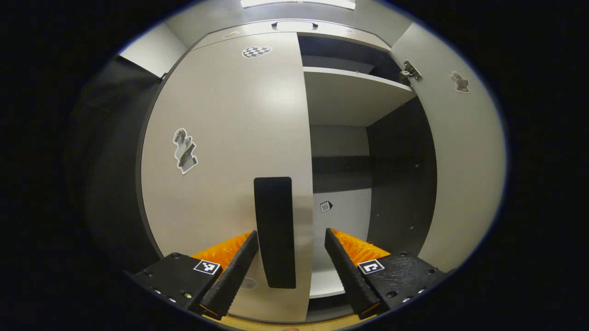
Q: Which is farther out, the spot at pixel (345, 84) or the spot at pixel (196, 223)? Answer in a sentence.
A: Between the spot at pixel (345, 84) and the spot at pixel (196, 223), the greater distance from the camera belongs to the spot at pixel (345, 84).
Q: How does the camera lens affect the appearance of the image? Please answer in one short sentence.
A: The image shows strong fisheye distortion, with the view darkening to black around its edges.
Q: Compared with the shelf located at (354, 94), is the black vertical handle located at (274, 230) closer to the camera?
A: yes
Q: Depth ordering question: the spot at pixel (199, 225) in front of the spot at pixel (287, 220) relative to the camera?
A: no
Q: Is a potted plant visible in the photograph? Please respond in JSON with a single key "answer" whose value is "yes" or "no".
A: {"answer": "no"}
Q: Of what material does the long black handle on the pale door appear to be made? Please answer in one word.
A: Plastic
